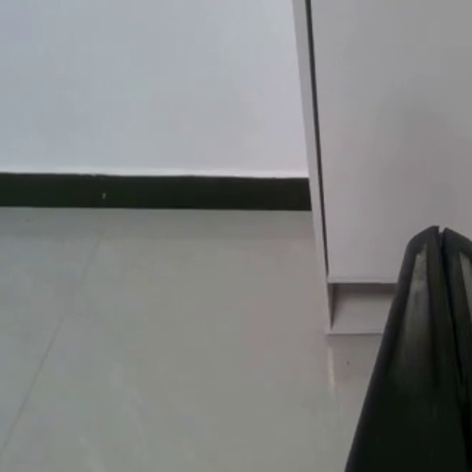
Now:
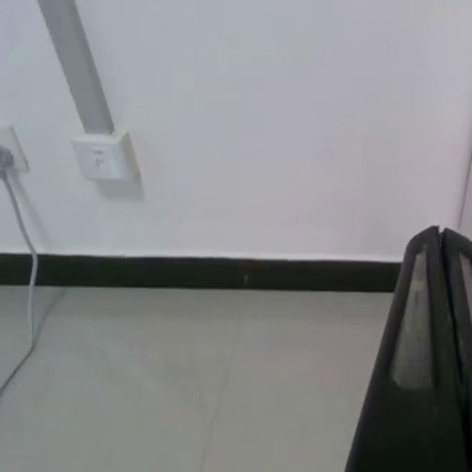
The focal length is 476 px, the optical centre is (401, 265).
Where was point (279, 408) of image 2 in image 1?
[116, 337]
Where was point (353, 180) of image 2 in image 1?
[188, 82]
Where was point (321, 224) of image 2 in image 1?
[167, 134]
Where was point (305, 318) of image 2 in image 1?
[163, 240]
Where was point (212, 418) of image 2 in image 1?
[42, 347]
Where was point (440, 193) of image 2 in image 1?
[296, 97]
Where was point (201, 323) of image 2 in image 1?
[47, 244]
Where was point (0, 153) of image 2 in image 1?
out of view
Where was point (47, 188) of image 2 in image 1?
out of view
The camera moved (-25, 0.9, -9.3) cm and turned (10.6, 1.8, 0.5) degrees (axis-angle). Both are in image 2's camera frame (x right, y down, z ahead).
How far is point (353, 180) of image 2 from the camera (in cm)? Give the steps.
In image 1: (188, 82)
Lens distortion: small
Corrected for the turn = (188, 82) rotated by (-10.6, -1.8, -0.5) degrees = (180, 177)
Shift in x = 180 − 353 = -173 px
Pixels from centre = 180 − 401 = -221 px
Depth = (focal length × move right − pixels from centre × move ahead) ÷ shift = (476 × (-25) − (-221) × (-9.3)) ÷ (-173) = (-11900 − 2055.3) ÷ (-173) = -13955.3 ÷ (-173) = 80.7 cm
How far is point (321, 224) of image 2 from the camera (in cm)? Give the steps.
In image 1: (167, 134)
Lens distortion: small
Corrected for the turn = (167, 134) rotated by (-10.6, -1.8, -0.5) degrees = (155, 226)
Shift in x = 155 − 321 = -166 px
Pixels from centre = 155 − 401 = -246 px
Depth = (focal length × move right − pixels from centre × move ahead) ÷ shift = (476 × (-25) − (-246) × (-9.3)) ÷ (-166) = (-11900 − 2287.8) ÷ (-166) = -14187.8 ÷ (-166) = 85.5 cm
